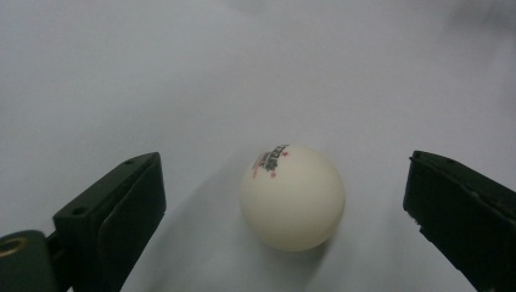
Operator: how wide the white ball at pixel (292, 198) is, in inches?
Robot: It measures about 1.5 in.
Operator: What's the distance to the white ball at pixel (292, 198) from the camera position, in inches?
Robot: Its depth is about 3.4 in.
